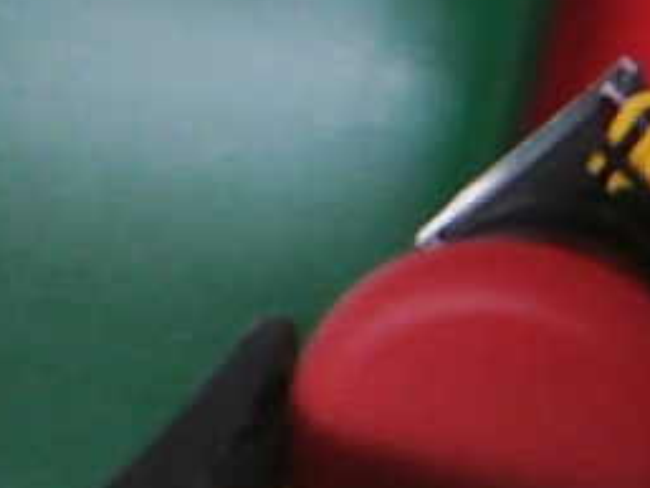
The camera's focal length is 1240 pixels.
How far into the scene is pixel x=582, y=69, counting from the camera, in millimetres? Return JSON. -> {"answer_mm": 310}
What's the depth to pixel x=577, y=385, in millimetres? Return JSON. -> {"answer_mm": 91}
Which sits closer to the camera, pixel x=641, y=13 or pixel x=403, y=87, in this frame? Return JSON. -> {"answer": "pixel x=403, y=87"}
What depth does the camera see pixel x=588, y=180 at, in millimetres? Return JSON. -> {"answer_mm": 122}
